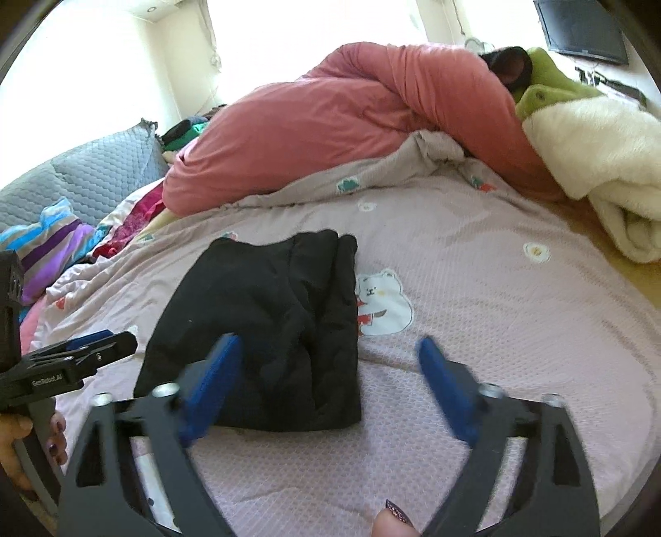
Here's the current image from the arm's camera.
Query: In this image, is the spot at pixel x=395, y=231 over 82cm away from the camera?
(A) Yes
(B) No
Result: B
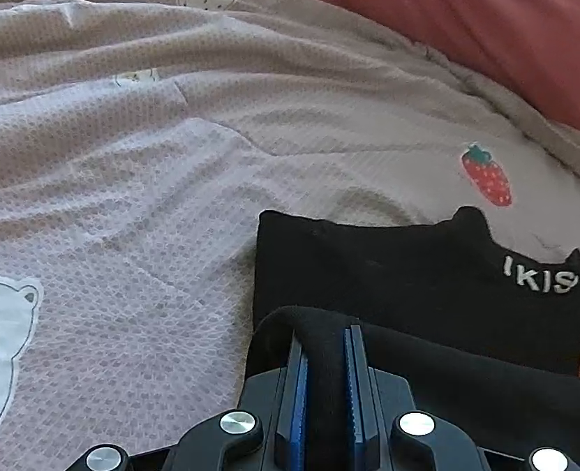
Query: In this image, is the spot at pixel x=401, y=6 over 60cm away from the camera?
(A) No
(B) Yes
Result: A
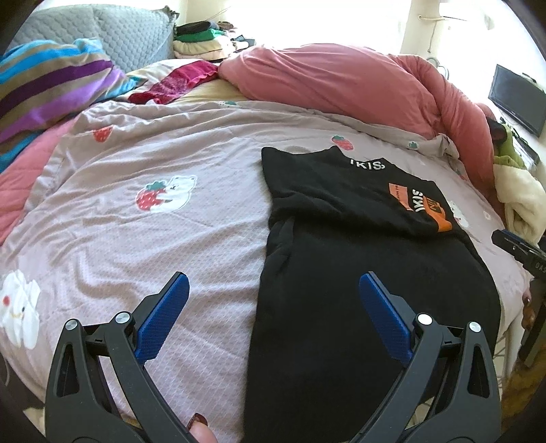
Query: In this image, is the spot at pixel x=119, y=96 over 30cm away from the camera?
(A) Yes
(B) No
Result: A
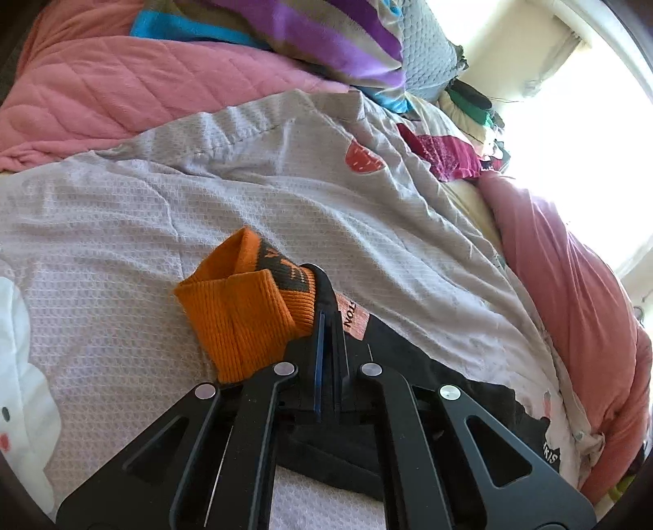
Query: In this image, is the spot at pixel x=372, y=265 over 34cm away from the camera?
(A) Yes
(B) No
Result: B
